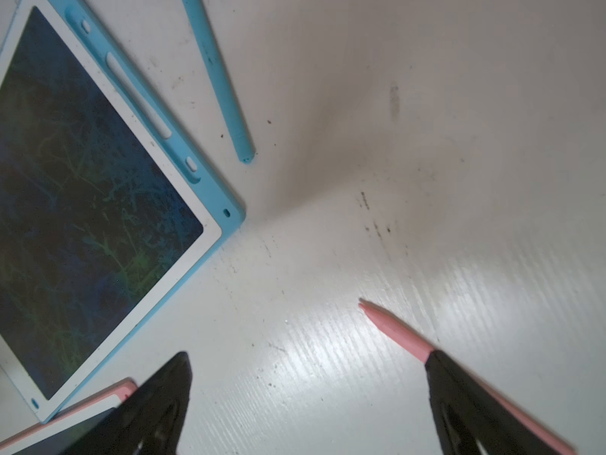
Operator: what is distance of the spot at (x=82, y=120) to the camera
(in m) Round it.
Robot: approx. 0.16 meters
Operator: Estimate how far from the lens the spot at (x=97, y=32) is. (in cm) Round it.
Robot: approx. 14 centimeters
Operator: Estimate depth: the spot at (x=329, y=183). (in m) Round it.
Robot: approx. 0.13 meters
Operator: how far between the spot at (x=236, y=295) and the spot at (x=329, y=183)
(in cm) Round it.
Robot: approx. 8 centimeters
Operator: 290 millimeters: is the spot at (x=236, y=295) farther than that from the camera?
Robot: no
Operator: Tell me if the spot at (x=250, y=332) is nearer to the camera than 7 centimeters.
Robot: no
